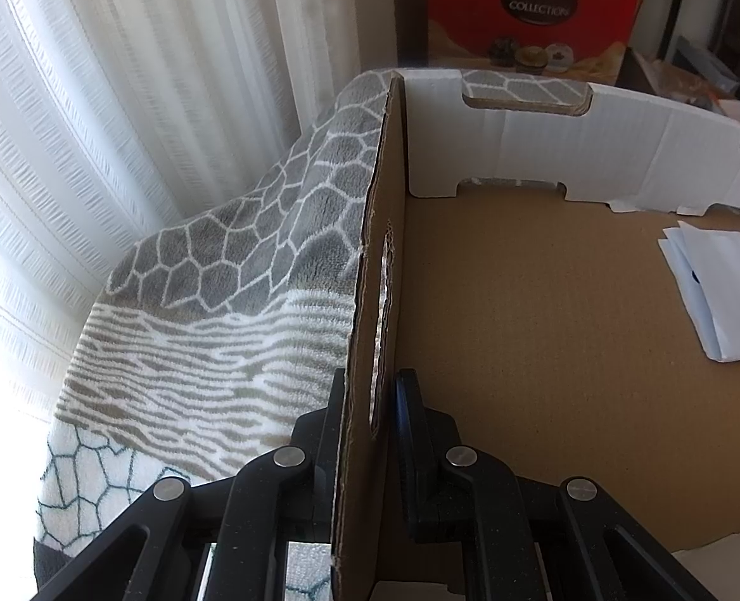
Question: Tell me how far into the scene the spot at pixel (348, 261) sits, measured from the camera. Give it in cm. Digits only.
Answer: 16.4

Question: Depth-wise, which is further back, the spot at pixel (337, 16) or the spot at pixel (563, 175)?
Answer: spot at pixel (337, 16)

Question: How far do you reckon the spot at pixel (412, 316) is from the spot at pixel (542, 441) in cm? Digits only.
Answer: 6.6

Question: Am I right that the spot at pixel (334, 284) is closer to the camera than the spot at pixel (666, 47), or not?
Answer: yes

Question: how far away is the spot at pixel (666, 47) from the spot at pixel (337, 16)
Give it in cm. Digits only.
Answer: 98.6

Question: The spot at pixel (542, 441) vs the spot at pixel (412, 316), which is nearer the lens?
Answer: spot at pixel (542, 441)

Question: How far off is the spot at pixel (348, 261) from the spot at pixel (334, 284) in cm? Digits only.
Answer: 1.2

